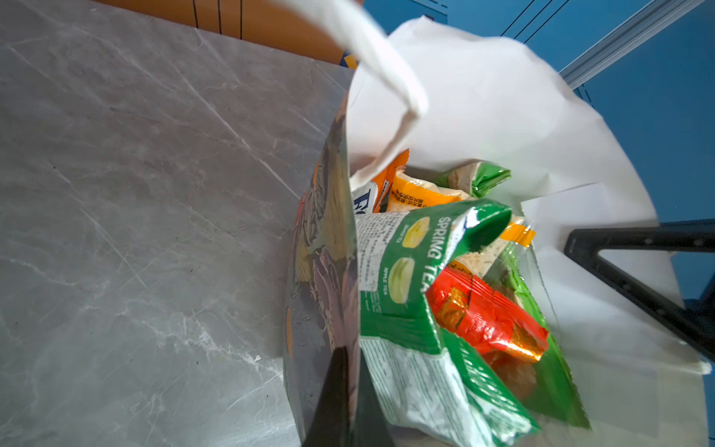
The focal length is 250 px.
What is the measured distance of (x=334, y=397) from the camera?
2.73 inches

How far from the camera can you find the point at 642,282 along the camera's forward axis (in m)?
0.133

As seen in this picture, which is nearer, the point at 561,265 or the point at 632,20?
the point at 561,265

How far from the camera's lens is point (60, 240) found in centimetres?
28.4

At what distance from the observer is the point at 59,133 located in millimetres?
315

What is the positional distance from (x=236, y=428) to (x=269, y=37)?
59.4cm

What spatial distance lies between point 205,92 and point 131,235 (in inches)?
9.30

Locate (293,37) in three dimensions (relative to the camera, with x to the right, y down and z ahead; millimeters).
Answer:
(-113, -336, 495)

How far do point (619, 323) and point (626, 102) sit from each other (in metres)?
0.798

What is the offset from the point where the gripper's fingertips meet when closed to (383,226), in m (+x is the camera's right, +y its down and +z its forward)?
(0.016, -0.047, 0.025)

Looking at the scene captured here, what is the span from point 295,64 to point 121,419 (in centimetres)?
55.4

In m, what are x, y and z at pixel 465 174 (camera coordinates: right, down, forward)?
(0.086, -0.032, 0.186)

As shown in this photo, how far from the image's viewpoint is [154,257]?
0.312 metres

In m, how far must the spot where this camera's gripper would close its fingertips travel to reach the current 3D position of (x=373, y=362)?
0.011

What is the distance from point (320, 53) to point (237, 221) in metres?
0.383

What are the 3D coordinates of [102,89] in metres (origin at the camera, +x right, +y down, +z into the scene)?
(-0.348, -0.170, 0.350)

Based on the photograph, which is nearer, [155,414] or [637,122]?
[155,414]

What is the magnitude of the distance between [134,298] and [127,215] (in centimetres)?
9.8

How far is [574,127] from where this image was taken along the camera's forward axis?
5.14 inches

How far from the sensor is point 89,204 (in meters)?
0.305

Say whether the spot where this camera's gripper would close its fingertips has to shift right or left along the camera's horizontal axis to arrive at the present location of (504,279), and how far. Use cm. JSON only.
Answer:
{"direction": "right", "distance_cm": 10.8}

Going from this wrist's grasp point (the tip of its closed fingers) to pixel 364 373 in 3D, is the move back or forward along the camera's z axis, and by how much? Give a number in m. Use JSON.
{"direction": "back", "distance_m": 0.017}

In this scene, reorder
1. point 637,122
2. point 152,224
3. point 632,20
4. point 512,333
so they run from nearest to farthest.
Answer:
1. point 512,333
2. point 152,224
3. point 632,20
4. point 637,122

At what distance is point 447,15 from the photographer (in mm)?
512

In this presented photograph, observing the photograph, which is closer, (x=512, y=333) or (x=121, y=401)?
(x=512, y=333)

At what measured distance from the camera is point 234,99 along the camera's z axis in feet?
1.388

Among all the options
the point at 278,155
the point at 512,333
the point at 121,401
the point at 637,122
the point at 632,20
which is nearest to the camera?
the point at 512,333
